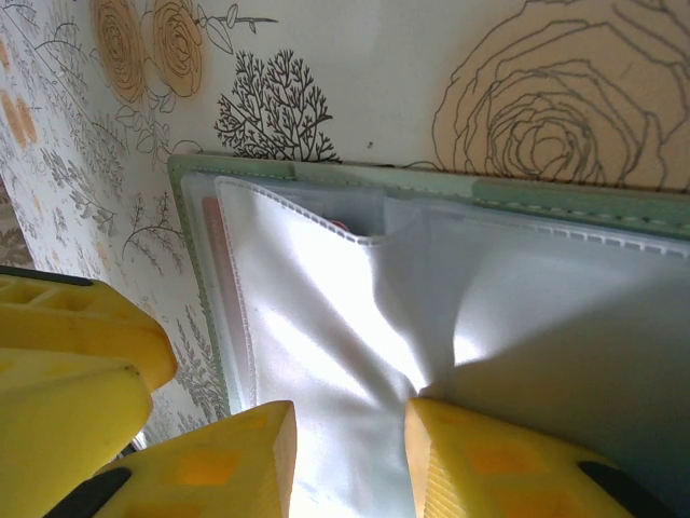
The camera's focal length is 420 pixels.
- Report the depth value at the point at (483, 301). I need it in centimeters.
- The point at (483, 301) sits about 7.4cm away.
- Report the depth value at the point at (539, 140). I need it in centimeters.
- The point at (539, 140) sits about 6.0cm away.
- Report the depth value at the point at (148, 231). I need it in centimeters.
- The point at (148, 231) sits about 18.0cm away.
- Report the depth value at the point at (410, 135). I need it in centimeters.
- The point at (410, 135) sits about 7.5cm away.
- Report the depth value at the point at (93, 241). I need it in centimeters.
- The point at (93, 241) sits about 25.1cm away.
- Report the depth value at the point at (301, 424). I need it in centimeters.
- The point at (301, 424) sits about 12.3cm away.
